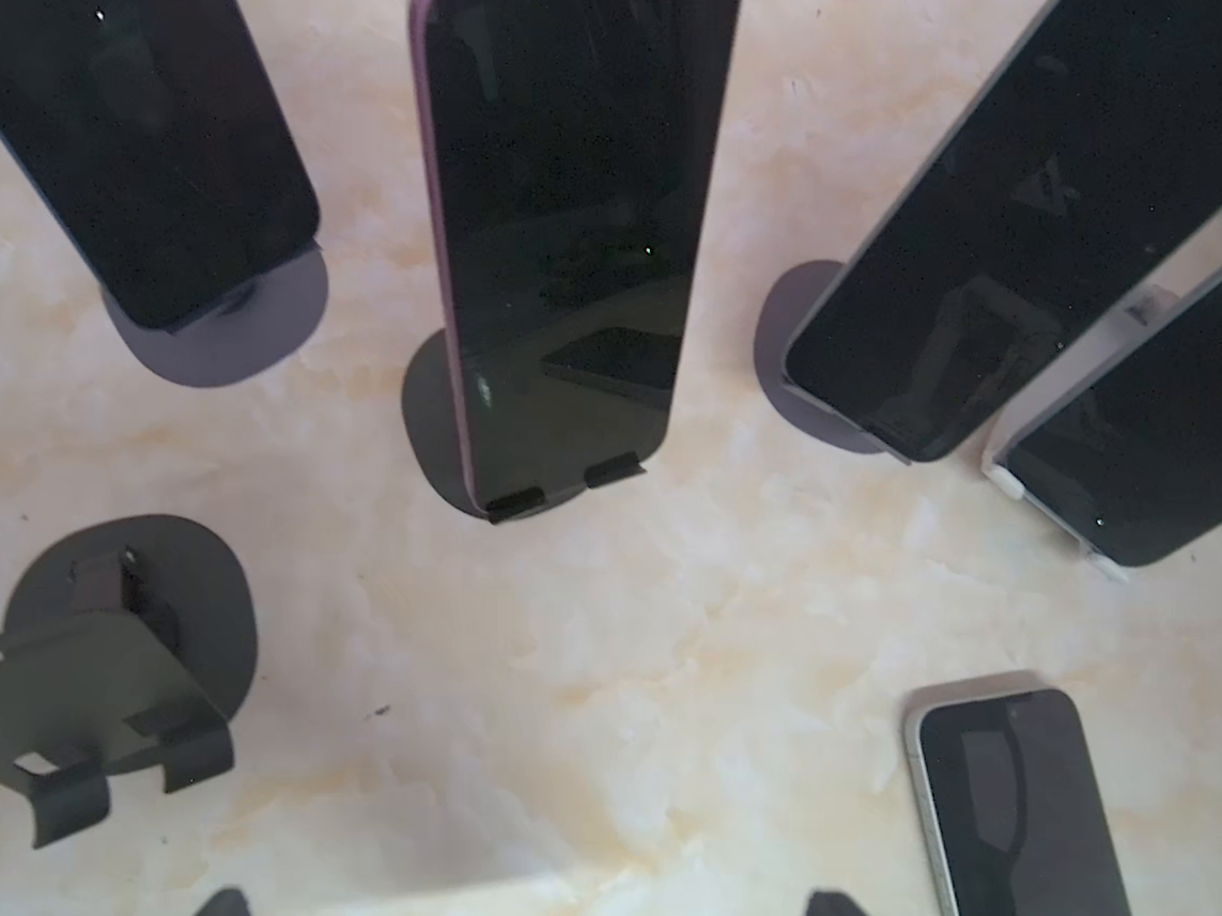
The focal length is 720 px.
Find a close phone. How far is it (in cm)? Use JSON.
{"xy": [1187, 53], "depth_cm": 18.2}
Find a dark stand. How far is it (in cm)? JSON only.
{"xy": [104, 691], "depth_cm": 18.6}
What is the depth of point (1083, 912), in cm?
26.4
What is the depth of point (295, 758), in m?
0.249
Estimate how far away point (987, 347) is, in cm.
23.9
